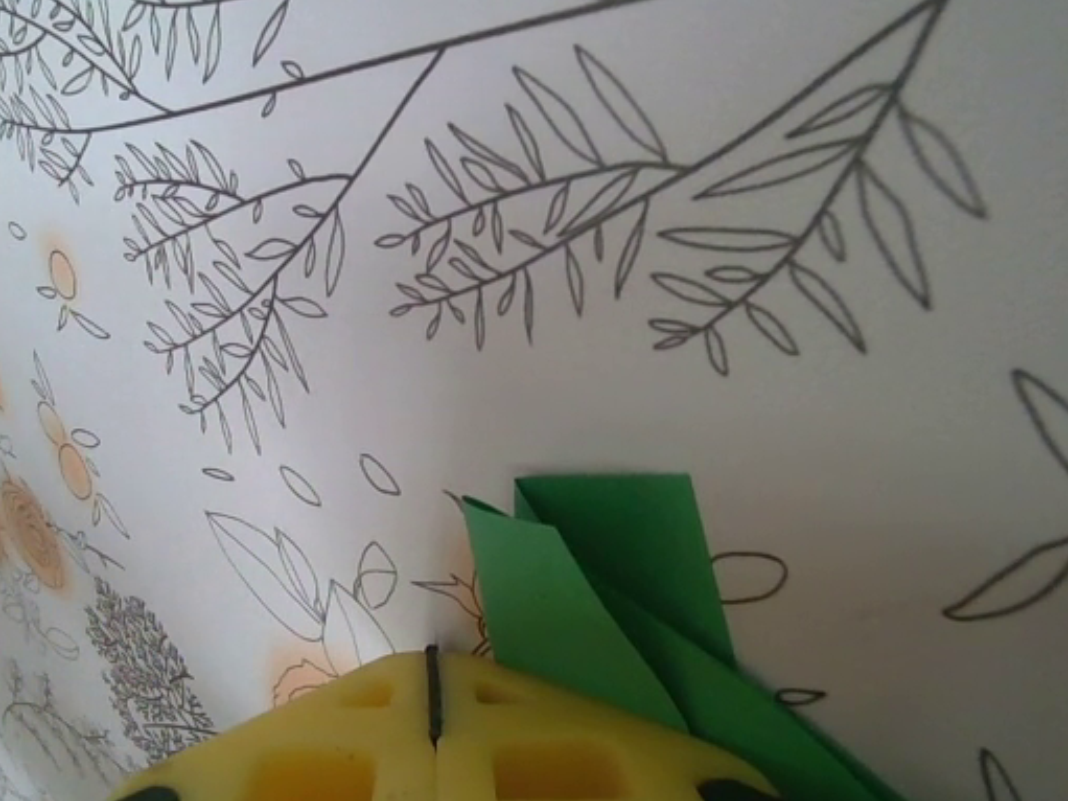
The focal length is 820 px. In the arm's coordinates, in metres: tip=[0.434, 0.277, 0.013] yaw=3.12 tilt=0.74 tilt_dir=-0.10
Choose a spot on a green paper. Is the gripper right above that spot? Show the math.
Green paper: pixel (552, 630)
Going straight down, the gripper lands at: (444, 682)
Error right in the image ≈ 0.016 m
Error up in the image ≈ 0.016 m
Image right, in the arm's axes = (cos(yaw), sin(yaw)) = (cos(3.12), sin(3.12)) = (-1.000, 0.022)
Image up, in the arm's axes = (-sin(yaw), cos(yaw)) = (-0.022, -1.000)
Move = error right · image right + error up · image up = 0.016 · (-1.000, 0.022) + 0.016 · (-0.022, -1.000) = (-0.016, -0.016) m
New position = tip + move = (0.434, 0.277) + (-0.016, -0.016) = (0.418, 0.261) m
Distance to move = √((-0.016)² + (-0.016)²) = 0.023 m
Lined up (within 0.02 m)? 0.023 ≥ 0.02, so no
